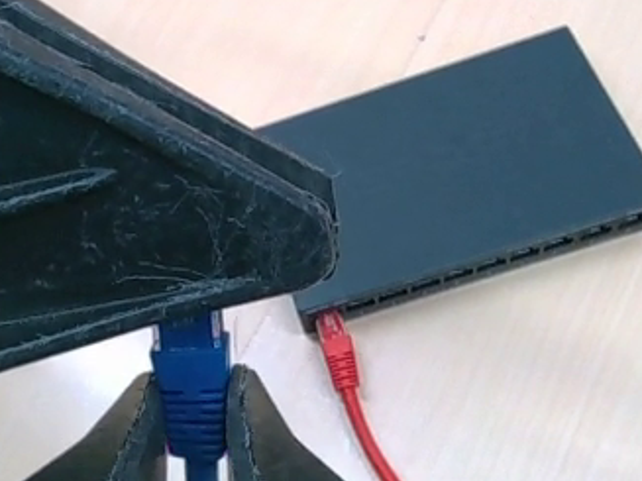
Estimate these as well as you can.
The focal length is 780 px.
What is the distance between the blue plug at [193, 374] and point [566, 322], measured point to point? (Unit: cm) approx. 24.2cm
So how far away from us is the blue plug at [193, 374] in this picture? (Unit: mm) approx. 129mm
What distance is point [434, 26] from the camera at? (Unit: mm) approx. 421mm
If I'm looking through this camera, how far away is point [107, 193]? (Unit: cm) approx. 11.1cm
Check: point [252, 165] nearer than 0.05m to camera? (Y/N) N
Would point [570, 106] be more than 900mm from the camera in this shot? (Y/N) N
